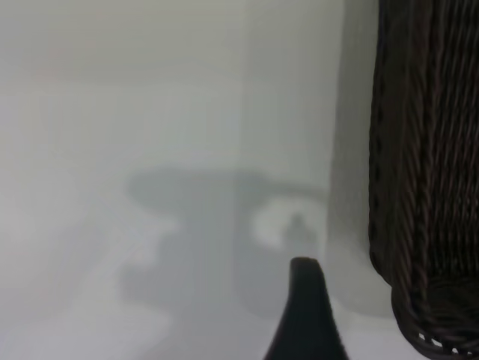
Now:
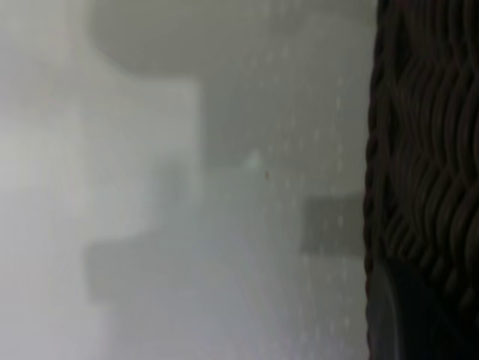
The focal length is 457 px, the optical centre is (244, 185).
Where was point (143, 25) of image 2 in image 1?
[294, 54]
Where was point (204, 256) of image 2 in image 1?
[305, 166]
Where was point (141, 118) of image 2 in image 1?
[286, 93]
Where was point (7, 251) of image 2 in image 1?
[214, 146]
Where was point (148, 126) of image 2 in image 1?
[289, 97]
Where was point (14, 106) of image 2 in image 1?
[233, 80]
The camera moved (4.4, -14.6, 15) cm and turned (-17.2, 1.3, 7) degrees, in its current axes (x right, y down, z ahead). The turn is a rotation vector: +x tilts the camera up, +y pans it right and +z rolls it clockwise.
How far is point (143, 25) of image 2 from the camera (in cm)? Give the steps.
Match in image 1: (294, 54)
Lens distortion: small
With the camera's turn undone = (294, 54) rotated by (17.2, -1.3, -7) degrees = (262, -119)
Disparity in y = -119 - 25 = -144 px
Pixels from centre = -119 - 185 = -304 px
Depth = (focal length * move down - pixels from centre * move ahead) / disparity = (457 * (-14.6) - (-304) * 15) / (-144) = (-6672.2 - (-4560)) / (-144) = -2112.2 / (-144) = 14.7 cm
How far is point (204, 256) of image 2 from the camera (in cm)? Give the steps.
Match in image 1: (305, 166)
Lens distortion: small
With the camera's turn undone = (305, 166) rotated by (17.2, -1.3, -7) degrees = (286, 16)
Disparity in y = 16 - 256 = -240 px
Pixels from centre = 16 - 185 = -169 px
Depth = (focal length * move down - pixels from centre * move ahead) / disparity = (457 * (-14.6) - (-169) * 15) / (-240) = (-6672.2 - (-2535)) / (-240) = -4137.2 / (-240) = 17.2 cm
